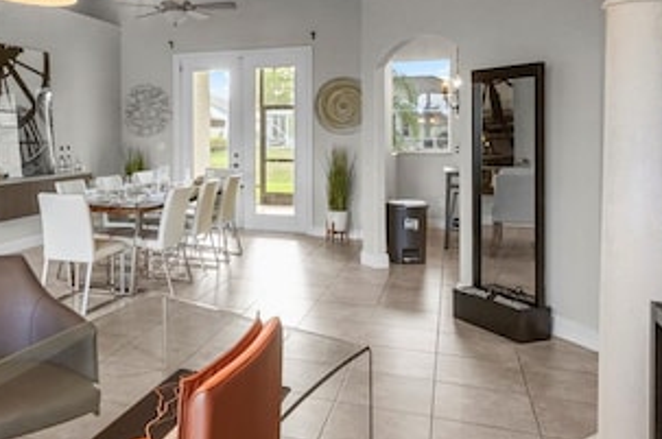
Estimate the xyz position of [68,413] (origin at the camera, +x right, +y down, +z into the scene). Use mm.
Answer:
(-874, 644, 1892)

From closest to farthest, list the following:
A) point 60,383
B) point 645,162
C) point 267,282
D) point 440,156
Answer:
point 60,383, point 645,162, point 267,282, point 440,156

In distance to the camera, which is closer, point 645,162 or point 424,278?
point 645,162

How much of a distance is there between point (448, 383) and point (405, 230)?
2902 mm

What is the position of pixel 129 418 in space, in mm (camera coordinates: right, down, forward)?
(-568, 551, 1630)

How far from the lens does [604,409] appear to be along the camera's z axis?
276cm

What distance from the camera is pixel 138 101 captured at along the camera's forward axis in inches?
323

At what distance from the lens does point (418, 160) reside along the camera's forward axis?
8798 millimetres

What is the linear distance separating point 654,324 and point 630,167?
865mm

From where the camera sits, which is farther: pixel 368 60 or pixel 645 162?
pixel 368 60

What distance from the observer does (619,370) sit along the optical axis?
2706 mm

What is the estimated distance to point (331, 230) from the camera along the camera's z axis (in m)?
7.64

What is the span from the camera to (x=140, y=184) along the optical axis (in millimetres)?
6211

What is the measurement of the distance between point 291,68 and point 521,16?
3.89 meters

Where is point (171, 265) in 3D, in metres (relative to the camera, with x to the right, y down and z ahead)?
(-1.67, 0.47, 5.95)

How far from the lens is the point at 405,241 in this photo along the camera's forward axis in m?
6.43

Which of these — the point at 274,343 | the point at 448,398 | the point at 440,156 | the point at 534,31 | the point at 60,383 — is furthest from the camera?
the point at 440,156

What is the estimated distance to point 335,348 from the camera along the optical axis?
87.6 inches

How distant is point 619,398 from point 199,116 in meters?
6.51

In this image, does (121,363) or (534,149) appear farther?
(534,149)

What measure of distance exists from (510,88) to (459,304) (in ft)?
5.25

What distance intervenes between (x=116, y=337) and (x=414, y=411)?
1644 millimetres

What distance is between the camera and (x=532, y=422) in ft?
10.6
